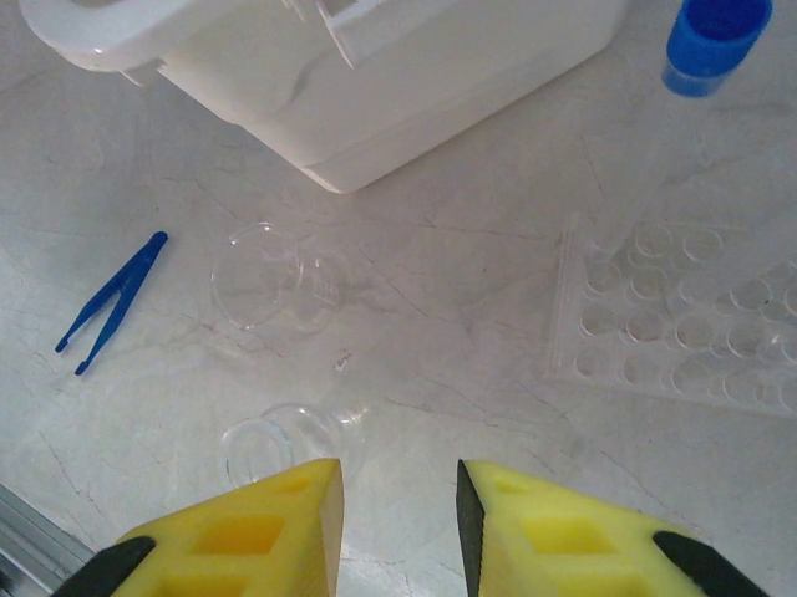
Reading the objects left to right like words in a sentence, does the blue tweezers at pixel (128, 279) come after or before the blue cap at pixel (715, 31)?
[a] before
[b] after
a
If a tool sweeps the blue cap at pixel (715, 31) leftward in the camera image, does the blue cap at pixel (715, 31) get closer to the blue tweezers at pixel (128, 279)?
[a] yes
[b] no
a
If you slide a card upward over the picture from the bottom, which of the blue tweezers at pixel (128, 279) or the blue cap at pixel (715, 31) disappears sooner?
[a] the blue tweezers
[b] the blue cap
a
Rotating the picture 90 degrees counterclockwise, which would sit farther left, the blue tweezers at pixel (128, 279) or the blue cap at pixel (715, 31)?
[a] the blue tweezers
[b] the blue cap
b
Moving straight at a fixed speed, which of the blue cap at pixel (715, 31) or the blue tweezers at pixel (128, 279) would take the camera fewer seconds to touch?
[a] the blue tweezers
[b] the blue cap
b
